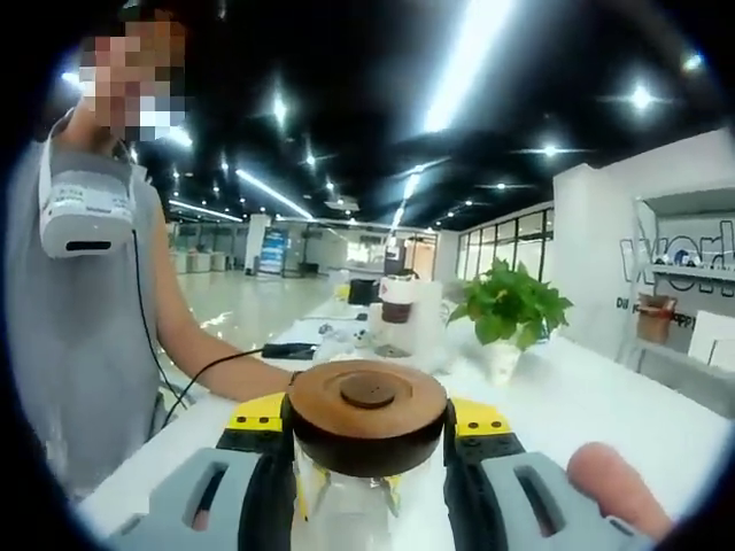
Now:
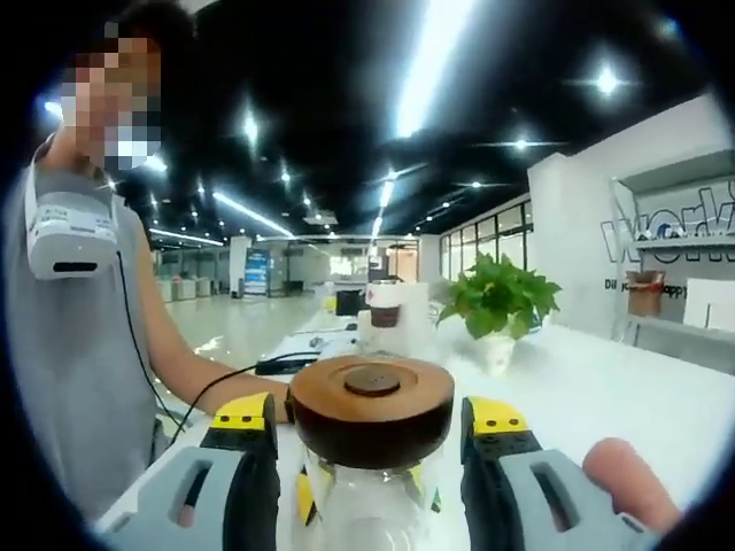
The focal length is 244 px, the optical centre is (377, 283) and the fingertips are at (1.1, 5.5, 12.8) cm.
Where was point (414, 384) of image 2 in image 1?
[409, 398]
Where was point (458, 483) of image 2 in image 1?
[441, 485]
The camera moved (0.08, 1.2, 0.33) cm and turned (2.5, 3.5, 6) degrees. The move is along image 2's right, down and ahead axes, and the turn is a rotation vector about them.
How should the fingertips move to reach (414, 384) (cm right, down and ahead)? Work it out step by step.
In image 1: (409, 398)
Lens distortion: too large to triangulate
Depth ≈ 10.6 cm
Right of the camera ≈ 1.8 cm
Down from the camera ≈ 4.8 cm
From the fingertips = (right, down, depth) - fingertips = (1.8, 4.8, 10.6) - (1.1, 5.5, 12.8) = (0.7, -0.7, -2.2) cm
Between the fingers? yes
